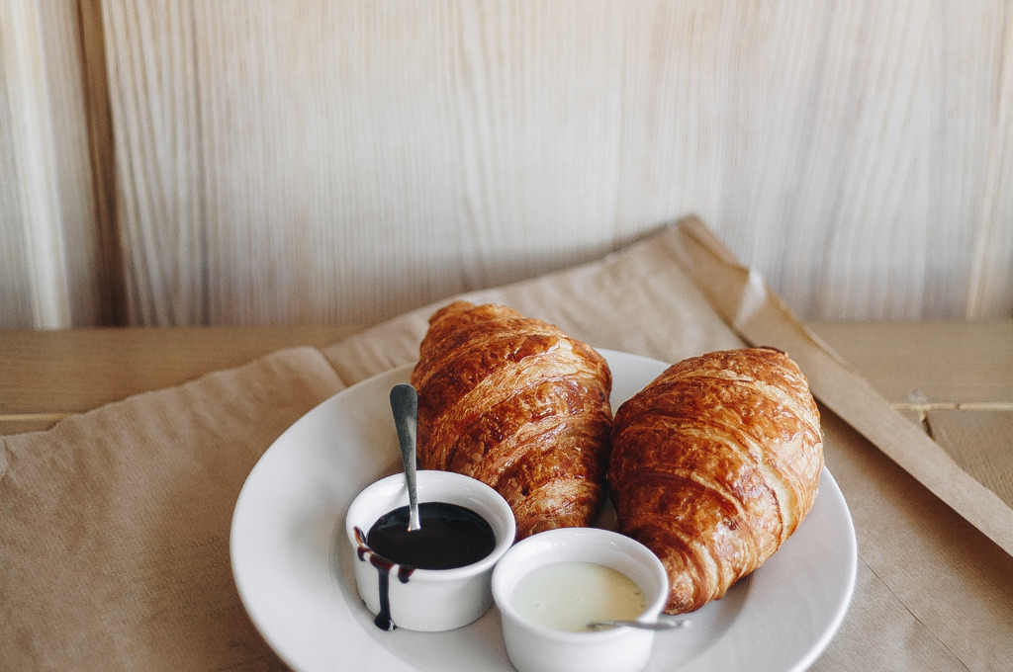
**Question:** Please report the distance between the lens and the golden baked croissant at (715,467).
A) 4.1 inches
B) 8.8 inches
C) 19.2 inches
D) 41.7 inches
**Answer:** C

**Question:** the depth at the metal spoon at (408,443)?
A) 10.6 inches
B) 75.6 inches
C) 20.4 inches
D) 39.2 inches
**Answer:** C

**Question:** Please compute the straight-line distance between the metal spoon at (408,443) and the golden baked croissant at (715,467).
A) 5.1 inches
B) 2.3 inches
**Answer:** A

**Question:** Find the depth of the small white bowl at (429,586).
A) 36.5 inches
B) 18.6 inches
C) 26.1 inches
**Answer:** B

